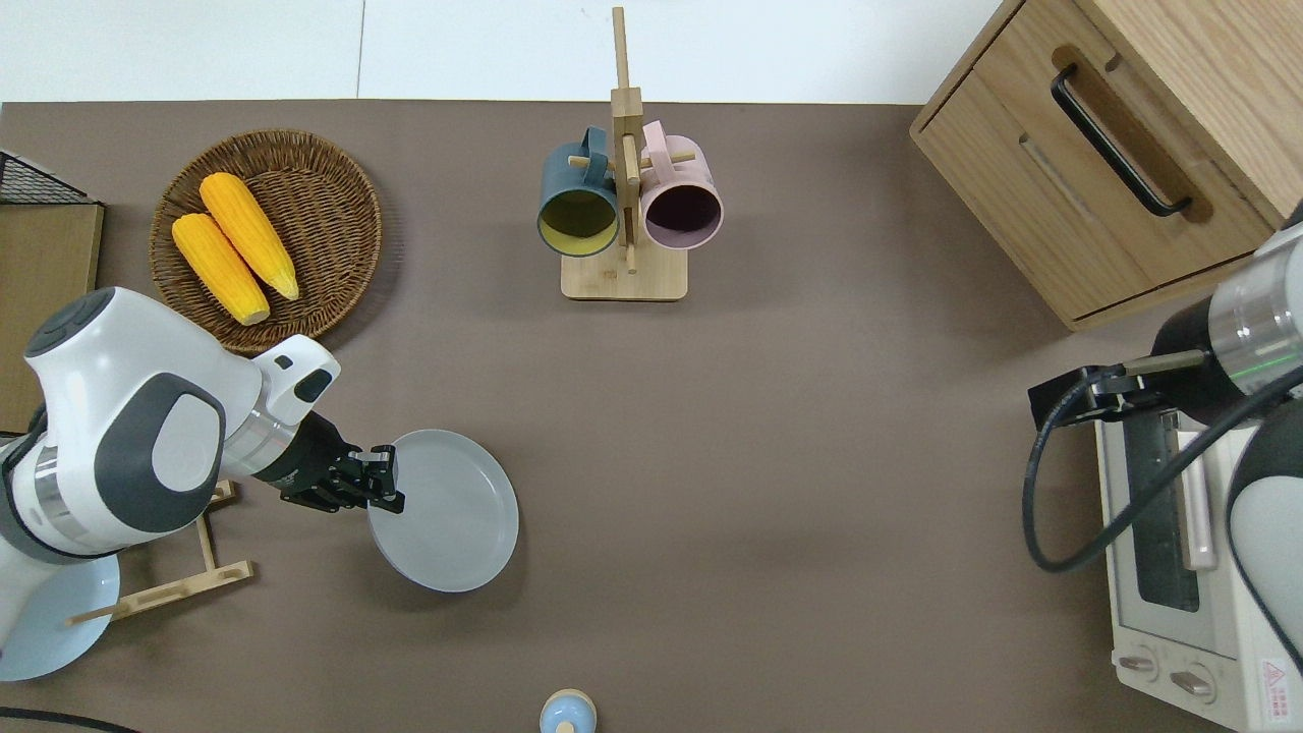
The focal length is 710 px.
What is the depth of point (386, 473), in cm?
68.6
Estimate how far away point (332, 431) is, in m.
0.657
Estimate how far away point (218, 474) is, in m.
0.507
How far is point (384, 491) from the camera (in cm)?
71.3
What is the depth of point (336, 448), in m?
0.653
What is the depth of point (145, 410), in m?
0.471
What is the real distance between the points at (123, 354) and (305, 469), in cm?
18.5
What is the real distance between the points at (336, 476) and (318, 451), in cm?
4.8
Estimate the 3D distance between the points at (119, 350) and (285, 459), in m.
0.166
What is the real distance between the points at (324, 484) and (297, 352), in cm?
14.3
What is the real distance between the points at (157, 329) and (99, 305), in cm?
3.6
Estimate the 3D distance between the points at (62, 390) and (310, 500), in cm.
28.1
